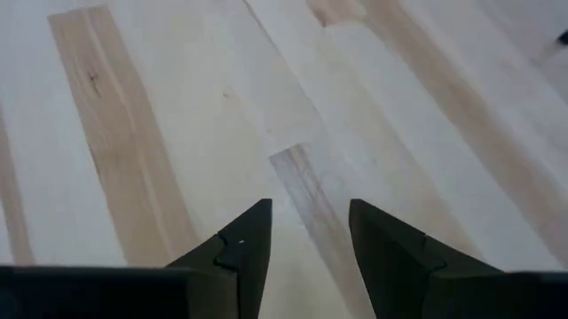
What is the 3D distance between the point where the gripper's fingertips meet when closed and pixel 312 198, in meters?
0.061

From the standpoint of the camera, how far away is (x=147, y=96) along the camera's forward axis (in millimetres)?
179

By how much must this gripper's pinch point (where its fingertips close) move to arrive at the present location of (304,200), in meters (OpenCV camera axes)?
(0.001, 0.005, 0.059)

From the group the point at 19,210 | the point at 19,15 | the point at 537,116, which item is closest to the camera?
the point at 19,210

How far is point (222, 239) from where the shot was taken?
0.071m

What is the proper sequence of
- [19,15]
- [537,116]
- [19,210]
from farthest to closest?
[537,116]
[19,15]
[19,210]

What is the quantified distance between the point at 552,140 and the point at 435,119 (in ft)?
0.307

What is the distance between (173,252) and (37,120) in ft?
0.363

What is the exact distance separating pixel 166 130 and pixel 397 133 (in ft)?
0.489

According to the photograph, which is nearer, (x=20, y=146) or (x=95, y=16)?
(x=20, y=146)

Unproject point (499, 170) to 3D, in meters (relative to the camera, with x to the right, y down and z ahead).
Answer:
(0.147, 0.007, 0.196)

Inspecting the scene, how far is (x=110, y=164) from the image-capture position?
16.0 centimetres

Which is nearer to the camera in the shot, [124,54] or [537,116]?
[124,54]

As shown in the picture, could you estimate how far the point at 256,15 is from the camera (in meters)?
0.218

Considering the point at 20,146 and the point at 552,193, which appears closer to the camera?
the point at 20,146

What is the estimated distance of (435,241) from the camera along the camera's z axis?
7.0cm

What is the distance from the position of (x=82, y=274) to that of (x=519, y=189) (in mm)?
242

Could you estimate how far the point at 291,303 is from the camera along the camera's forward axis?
0.146 m

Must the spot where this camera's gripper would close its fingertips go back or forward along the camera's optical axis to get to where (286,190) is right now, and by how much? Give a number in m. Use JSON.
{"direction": "forward", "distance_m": 0.060}

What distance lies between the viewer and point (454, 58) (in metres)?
0.231

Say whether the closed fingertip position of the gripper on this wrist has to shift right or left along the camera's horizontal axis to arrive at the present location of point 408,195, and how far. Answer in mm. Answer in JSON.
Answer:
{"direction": "right", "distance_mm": 67}

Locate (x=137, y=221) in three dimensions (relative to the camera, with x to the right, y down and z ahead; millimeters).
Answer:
(-77, 32, 150)

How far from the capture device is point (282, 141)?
181mm

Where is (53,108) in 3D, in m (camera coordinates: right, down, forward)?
(-0.135, -0.030, 0.167)

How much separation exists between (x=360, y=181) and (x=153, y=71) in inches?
5.91

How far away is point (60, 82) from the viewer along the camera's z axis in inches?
6.85
